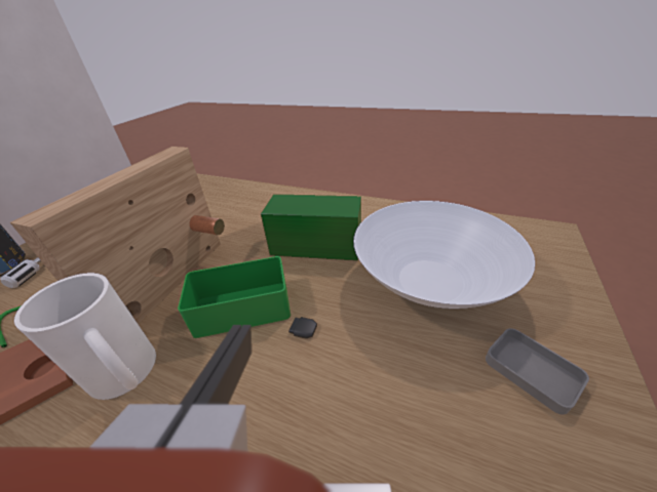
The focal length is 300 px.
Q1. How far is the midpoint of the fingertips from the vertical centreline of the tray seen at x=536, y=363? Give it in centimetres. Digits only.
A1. 23.8

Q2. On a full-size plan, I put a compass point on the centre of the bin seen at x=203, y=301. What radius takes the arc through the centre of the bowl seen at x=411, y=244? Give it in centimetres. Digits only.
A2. 24.4

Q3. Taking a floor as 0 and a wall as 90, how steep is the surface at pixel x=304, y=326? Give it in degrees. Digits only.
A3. 1

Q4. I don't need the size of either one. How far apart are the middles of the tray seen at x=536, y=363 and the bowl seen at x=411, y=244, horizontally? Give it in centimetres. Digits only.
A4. 14.3

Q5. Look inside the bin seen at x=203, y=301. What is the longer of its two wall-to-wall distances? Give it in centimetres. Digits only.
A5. 11.2

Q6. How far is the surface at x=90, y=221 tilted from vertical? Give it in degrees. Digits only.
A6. 0

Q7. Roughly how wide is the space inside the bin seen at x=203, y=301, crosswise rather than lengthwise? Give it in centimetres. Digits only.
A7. 6.1

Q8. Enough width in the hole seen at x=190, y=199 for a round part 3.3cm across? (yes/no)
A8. No.

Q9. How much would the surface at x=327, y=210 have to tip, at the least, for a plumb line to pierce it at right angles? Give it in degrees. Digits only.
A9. 1

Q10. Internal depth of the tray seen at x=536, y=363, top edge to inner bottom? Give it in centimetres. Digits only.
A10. 1.1

